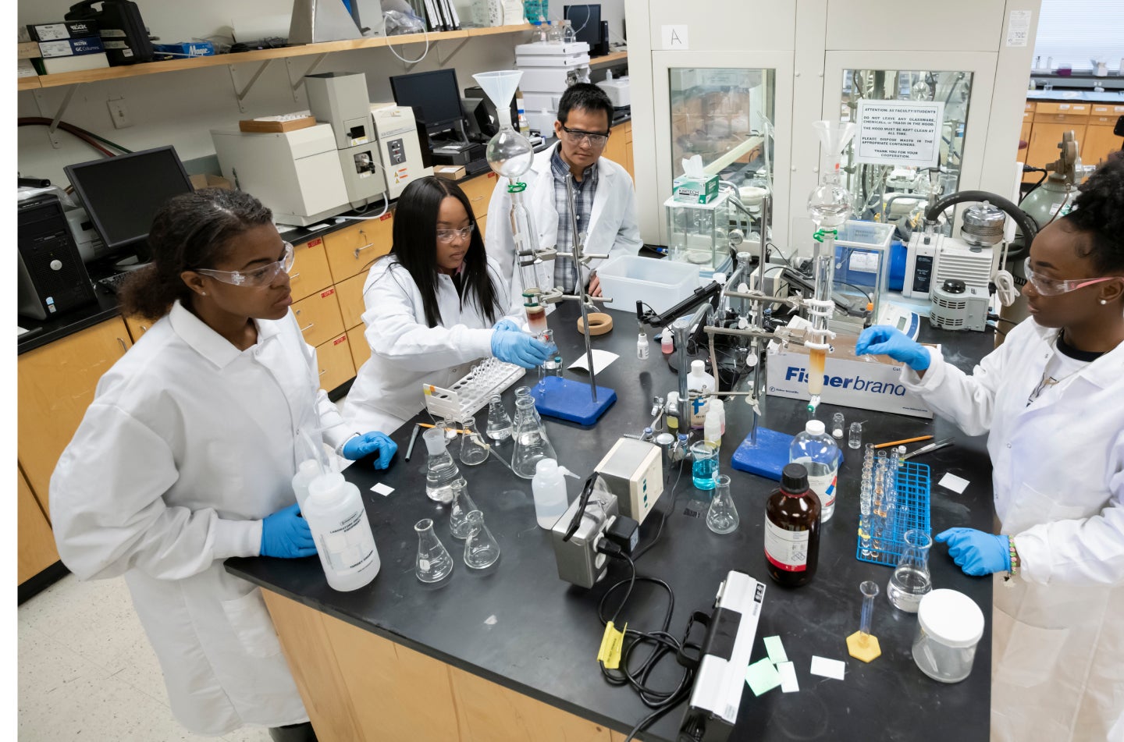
From the image, the width of the computer monitor at (x=128, y=198) is estimated at 0.4 m.
Weighing the fisherbrand box at (x=844, y=379) against the blue plastic tray at (x=904, y=516) for camera distance, the nearer is the blue plastic tray.
The brown chemical bottle at (x=792, y=528) lies at a distance from the fisherbrand box at (x=844, y=379) of about 0.6 m.
The width across the computer tower at (x=48, y=261) works out to 0.2 m.
The span of the brown chemical bottle at (x=792, y=528) along its longest direction is 0.2 m.
